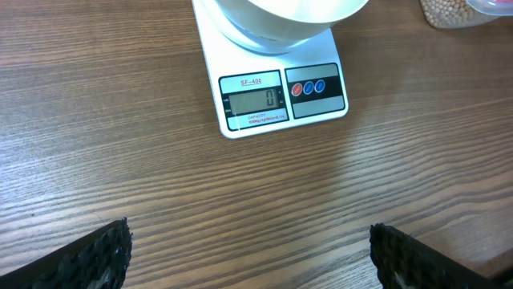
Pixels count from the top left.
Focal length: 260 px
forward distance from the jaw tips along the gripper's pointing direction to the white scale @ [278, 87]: 20.4 centimetres
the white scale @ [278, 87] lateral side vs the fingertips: Right
